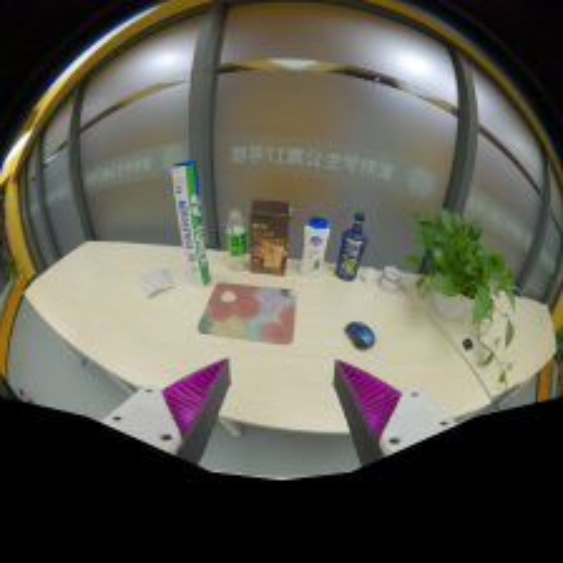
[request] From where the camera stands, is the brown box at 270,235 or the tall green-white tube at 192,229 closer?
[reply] tall green-white tube
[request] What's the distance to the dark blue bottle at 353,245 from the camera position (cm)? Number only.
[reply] 65.7
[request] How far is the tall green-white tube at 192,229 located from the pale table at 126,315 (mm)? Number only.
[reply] 349
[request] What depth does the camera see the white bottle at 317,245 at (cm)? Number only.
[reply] 67.1
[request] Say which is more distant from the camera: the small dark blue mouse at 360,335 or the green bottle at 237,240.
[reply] green bottle
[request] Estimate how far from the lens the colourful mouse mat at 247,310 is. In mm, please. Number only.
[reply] 614
